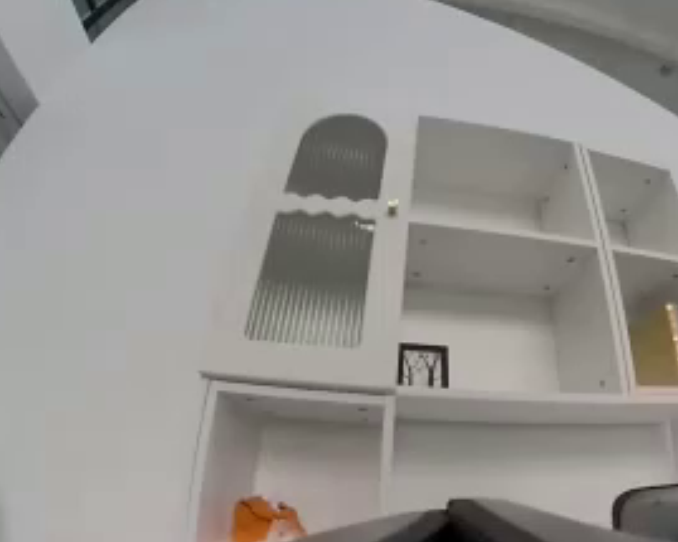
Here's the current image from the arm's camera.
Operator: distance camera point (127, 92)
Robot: 1.379 m.
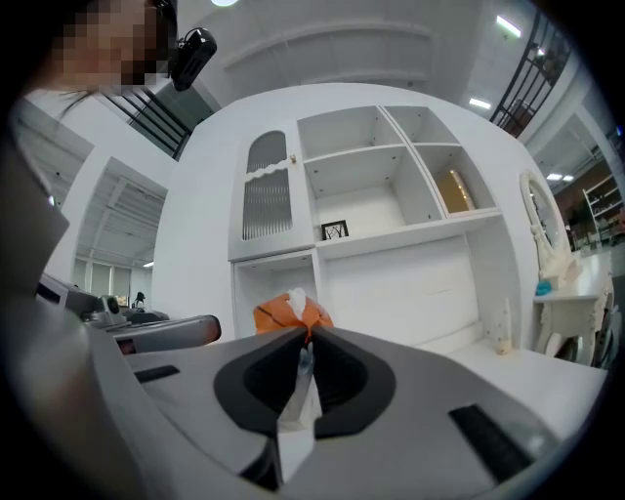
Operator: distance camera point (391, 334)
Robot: 0.519 m.
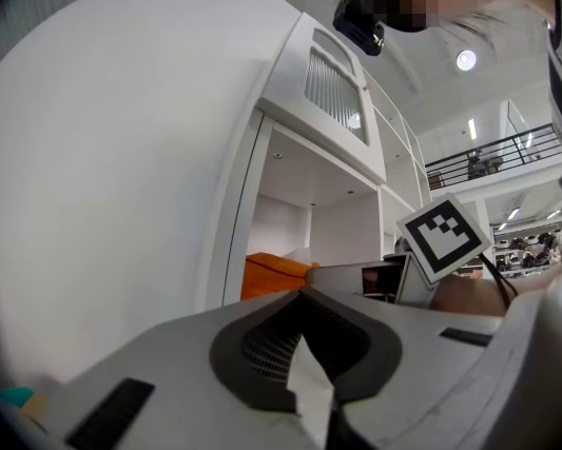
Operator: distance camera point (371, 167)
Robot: 0.260 m.
